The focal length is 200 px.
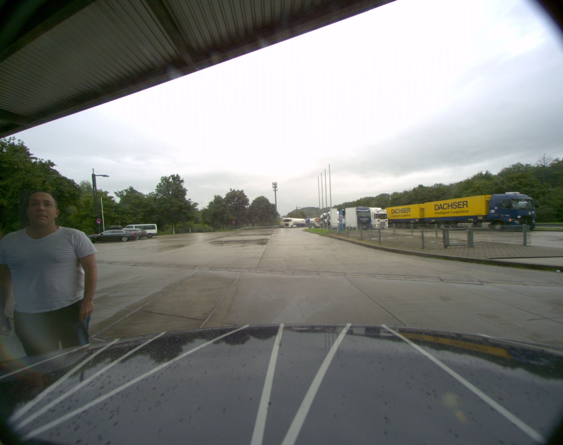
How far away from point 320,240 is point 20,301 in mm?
17195

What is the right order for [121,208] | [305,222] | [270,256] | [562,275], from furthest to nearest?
[305,222]
[121,208]
[270,256]
[562,275]

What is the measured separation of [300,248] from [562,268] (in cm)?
971

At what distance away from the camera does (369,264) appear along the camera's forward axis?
24.6 ft

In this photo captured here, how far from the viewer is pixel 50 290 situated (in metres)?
1.52

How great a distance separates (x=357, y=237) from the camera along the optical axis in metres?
14.3

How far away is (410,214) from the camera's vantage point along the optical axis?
105 ft

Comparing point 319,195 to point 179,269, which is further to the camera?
point 319,195

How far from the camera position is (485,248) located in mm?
8838

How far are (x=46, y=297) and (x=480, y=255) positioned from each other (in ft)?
36.8

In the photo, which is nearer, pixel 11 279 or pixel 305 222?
pixel 11 279

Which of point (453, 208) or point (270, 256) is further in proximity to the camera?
point (453, 208)

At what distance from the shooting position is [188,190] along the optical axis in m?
45.9

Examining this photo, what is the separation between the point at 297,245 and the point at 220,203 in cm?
4588

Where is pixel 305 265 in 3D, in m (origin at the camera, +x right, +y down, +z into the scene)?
(0.88, 1.55, 7.47)

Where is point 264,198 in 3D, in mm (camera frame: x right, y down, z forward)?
(-6074, -8586, 65525)

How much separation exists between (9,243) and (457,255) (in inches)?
432

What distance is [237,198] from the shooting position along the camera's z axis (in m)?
64.4

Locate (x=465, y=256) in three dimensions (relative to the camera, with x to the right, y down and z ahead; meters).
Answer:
(7.05, 1.22, 7.63)

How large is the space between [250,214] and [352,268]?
180ft

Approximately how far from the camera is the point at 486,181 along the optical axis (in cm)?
3664

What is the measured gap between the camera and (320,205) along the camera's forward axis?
120 ft

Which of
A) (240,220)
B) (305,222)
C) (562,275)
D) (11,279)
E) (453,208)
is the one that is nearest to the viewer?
(11,279)
